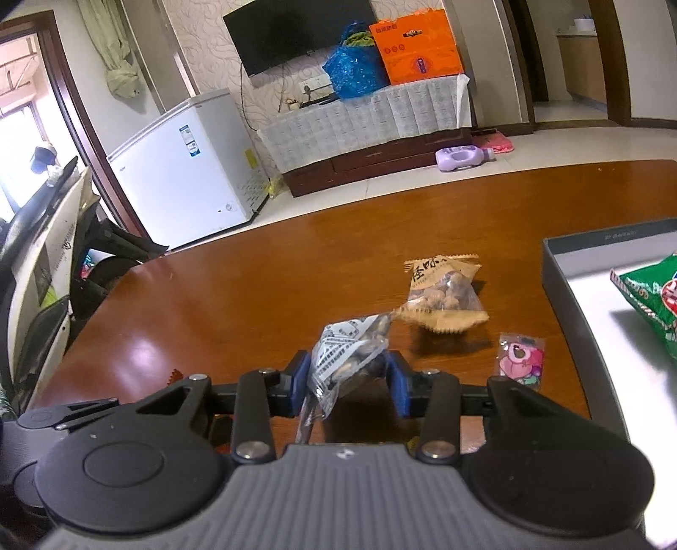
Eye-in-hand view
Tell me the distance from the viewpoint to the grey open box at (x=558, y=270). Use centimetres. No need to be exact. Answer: 16 cm
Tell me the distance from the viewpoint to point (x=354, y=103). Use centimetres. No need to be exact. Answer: 149 cm
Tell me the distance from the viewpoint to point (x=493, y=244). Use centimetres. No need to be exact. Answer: 27 cm
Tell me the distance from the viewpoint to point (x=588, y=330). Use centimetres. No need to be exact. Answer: 12 cm
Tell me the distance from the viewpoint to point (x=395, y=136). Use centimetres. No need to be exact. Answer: 158 cm
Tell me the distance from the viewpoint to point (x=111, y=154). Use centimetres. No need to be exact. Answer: 161 cm
